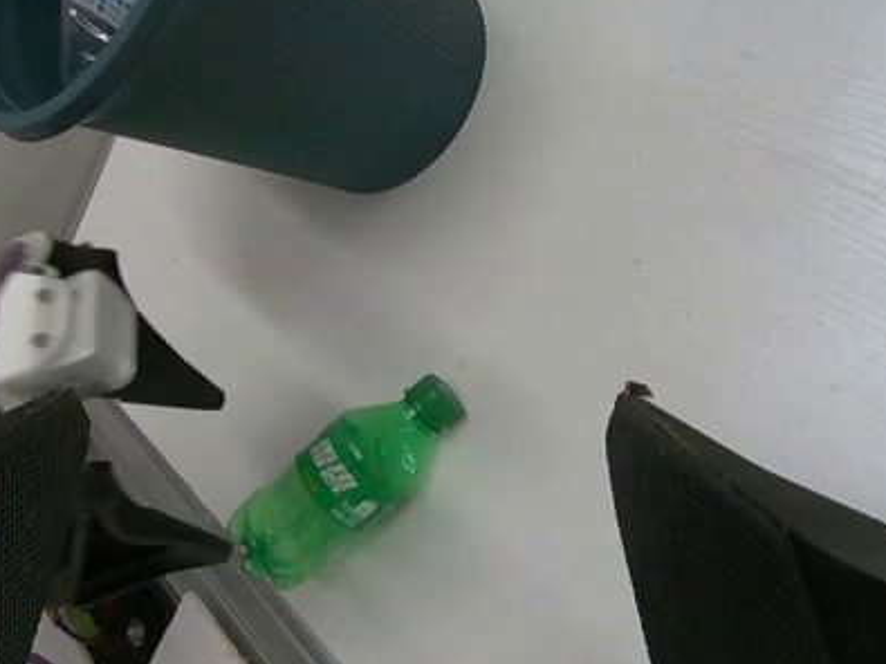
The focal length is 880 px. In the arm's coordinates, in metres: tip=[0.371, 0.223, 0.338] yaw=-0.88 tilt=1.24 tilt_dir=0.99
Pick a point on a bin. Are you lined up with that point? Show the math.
Bin: at (299, 41)
Where the gripper would land if it went straight down: (829, 482)
Gap right in the picture ~ -0.179 m
Gap up in the picture ~ 0.209 m
Picture right, in the arm's axes = (cos(yaw), sin(yaw)) = (cos(-0.88), sin(-0.88)) = (0.637, -0.771)
Picture up, in the arm's axes = (-sin(yaw), cos(yaw)) = (0.771, 0.637)
Move = gap right * picture right + gap up * picture up = -0.179 * (0.637, -0.771) + 0.209 * (0.771, 0.637) = (0.047, 0.271) m
New position = tip + move = (0.371, 0.223) + (0.047, 0.271) = (0.418, 0.494) m
Distance to move = sqrt(0.047**2 + 0.271**2) = 0.275 m
Lined up (within 0.02 m)? 0.275 >= 0.02, so no
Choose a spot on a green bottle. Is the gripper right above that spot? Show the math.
Green bottle: at (364, 467)
Where the gripper would land if it went straight down: (829, 482)
Gap right in the picture ~ -0.234 m
Gap up in the picture ~ 0.012 m
Picture right, in the arm's axes = (cos(yaw), sin(yaw)) = (cos(-0.88), sin(-0.88)) = (0.637, -0.771)
Picture up, in the arm's axes = (-sin(yaw), cos(yaw)) = (0.771, 0.637)
Move = gap right * picture right + gap up * picture up = -0.234 * (0.637, -0.771) + 0.012 * (0.771, 0.637) = (-0.140, 0.188) m
New position = tip + move = (0.371, 0.223) + (-0.140, 0.188) = (0.231, 0.411) m
Distance to move = sqrt((-0.140)**2 + 0.188**2) = 0.234 m
Lined up (within 0.02 m)? 0.234 >= 0.02, so no
